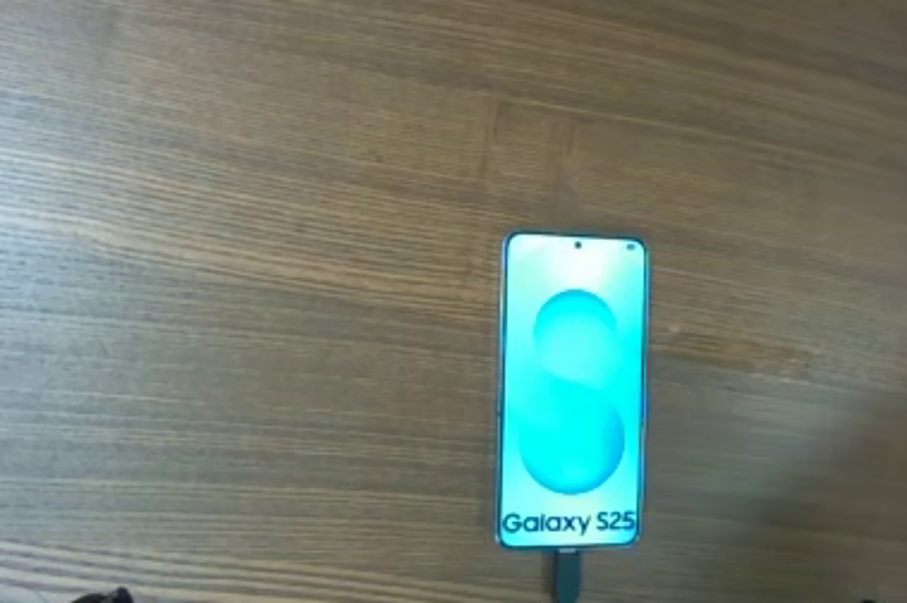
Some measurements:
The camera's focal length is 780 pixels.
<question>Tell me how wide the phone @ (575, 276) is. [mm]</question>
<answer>70 millimetres</answer>
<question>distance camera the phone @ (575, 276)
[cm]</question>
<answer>35.7 centimetres</answer>
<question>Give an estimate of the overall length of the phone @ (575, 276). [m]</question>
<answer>0.144 metres</answer>
